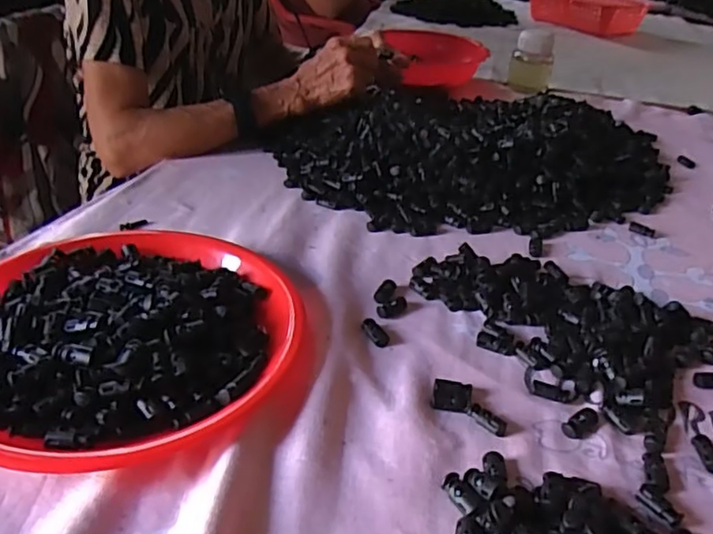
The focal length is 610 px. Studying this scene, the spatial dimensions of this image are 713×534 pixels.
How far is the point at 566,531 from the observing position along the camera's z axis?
0.329 meters

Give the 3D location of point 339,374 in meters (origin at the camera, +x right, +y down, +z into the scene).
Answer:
(-0.012, 0.077, 0.436)

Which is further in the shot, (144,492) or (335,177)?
(335,177)

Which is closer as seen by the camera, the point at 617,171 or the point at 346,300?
the point at 346,300

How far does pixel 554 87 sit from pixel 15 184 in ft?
2.951

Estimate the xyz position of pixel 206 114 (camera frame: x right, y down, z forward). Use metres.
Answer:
(-0.179, -0.182, 0.731)

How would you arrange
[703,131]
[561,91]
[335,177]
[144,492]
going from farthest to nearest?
[561,91], [703,131], [335,177], [144,492]

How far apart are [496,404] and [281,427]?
0.503 ft

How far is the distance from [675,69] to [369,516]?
1205 mm

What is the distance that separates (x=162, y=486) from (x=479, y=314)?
286 millimetres

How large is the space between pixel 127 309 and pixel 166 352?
0.173ft

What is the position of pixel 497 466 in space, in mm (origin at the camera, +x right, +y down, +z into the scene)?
(89, 126, 383)

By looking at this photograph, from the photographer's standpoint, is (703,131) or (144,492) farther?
(703,131)

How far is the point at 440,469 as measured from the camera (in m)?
0.383

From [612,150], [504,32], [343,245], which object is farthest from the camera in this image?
[504,32]

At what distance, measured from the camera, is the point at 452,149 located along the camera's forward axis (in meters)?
0.685

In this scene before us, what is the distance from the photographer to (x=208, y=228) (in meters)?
0.604

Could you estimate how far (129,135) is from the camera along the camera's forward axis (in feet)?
2.318

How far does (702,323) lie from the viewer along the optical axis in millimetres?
519

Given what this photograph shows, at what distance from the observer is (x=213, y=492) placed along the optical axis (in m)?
0.349

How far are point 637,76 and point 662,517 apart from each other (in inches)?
40.25

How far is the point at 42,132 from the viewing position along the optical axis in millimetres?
943

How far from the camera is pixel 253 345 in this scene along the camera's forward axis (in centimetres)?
44.8
